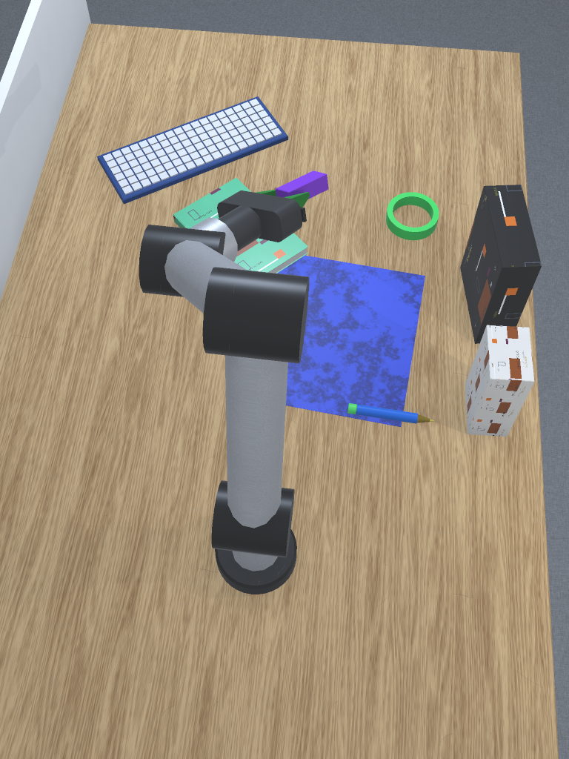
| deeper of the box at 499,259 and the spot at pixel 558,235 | The spot at pixel 558,235 |
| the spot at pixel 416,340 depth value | 1.52 meters |
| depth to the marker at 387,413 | 1.43 meters |
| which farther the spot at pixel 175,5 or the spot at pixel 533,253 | The spot at pixel 175,5 |
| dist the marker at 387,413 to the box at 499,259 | 0.30 meters |
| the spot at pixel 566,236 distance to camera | 2.58 meters |
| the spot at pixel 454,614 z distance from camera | 1.28 meters |
